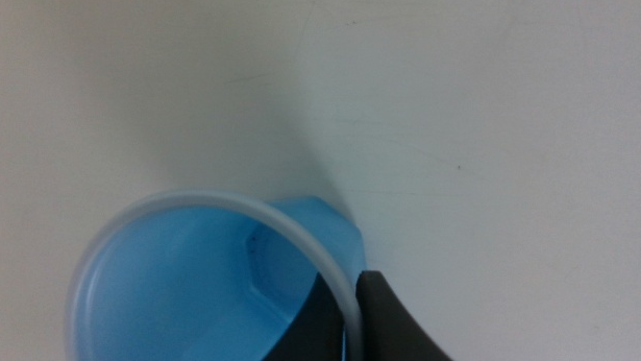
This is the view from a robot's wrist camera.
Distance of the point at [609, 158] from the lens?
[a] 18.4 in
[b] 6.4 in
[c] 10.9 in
b
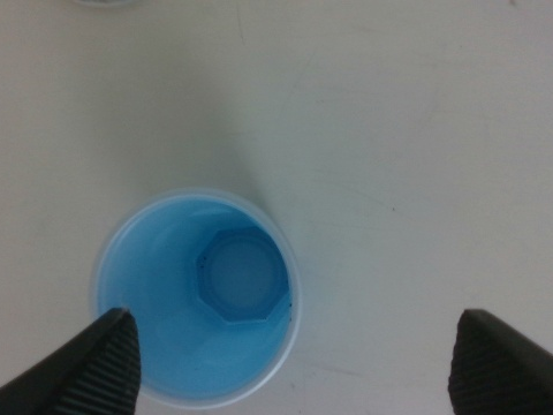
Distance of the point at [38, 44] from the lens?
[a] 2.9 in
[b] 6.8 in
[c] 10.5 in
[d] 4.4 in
c
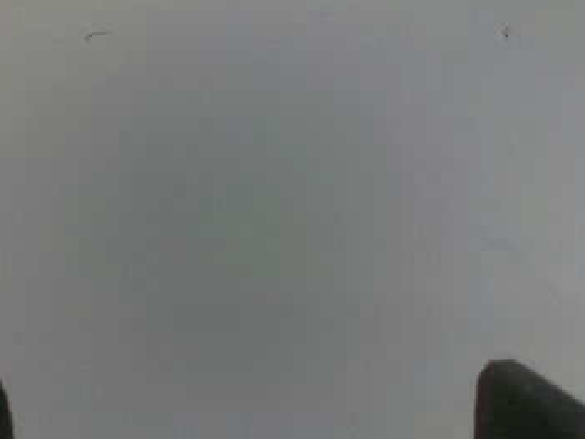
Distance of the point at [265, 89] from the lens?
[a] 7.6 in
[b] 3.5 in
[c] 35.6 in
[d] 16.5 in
d
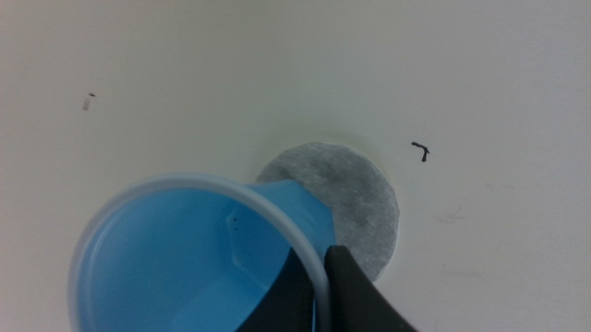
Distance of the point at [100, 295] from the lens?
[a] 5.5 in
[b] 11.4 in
a
